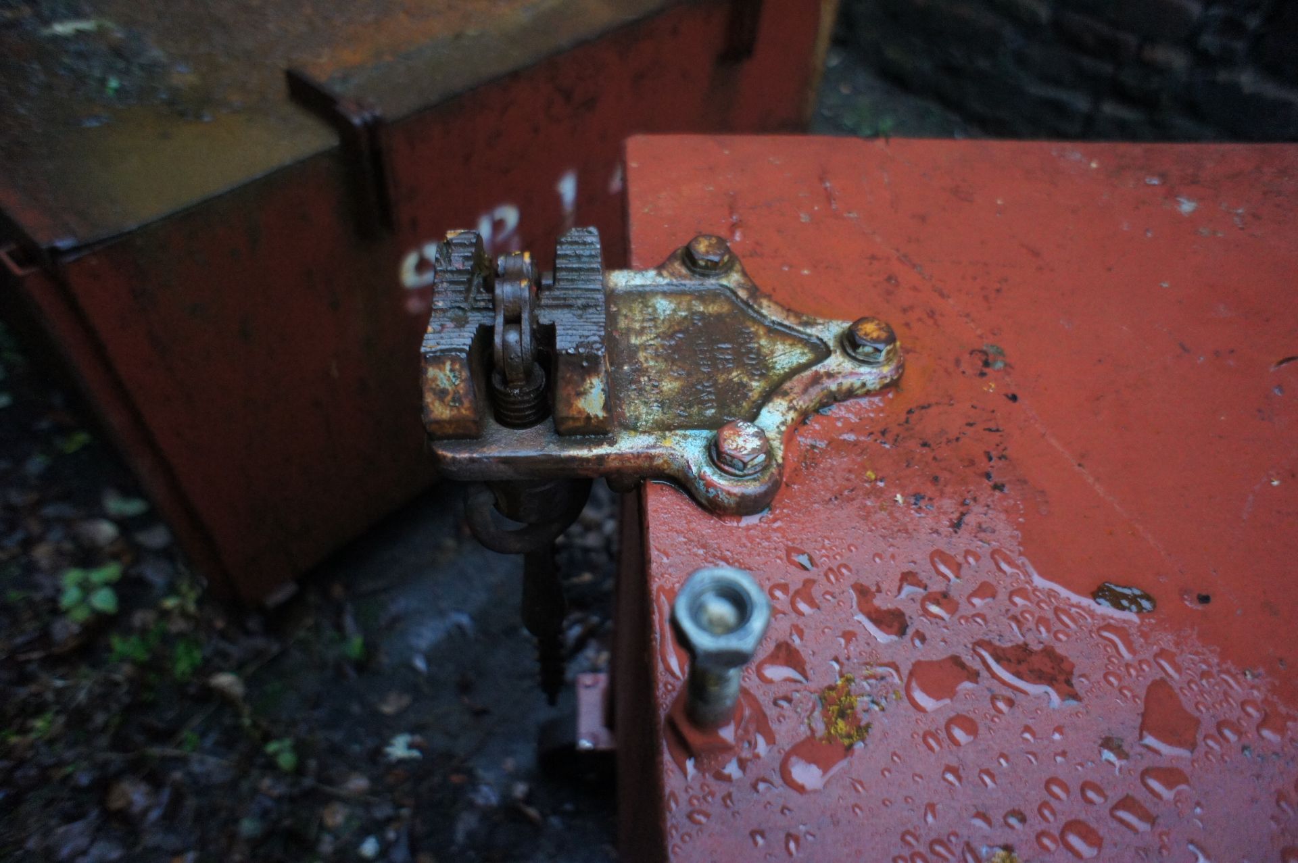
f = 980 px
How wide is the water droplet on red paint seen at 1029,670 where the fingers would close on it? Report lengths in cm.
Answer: Something like 2 cm.
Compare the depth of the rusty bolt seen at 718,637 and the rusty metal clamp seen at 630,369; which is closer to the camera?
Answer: It's the rusty bolt.
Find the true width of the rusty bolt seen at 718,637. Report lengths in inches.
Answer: 1 in wide.
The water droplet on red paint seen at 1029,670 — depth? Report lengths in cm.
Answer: 33 cm.
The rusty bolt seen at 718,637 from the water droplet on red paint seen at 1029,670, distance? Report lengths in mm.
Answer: Just about 126 mm.
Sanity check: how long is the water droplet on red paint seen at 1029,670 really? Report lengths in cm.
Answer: It measures roughly 4 cm.
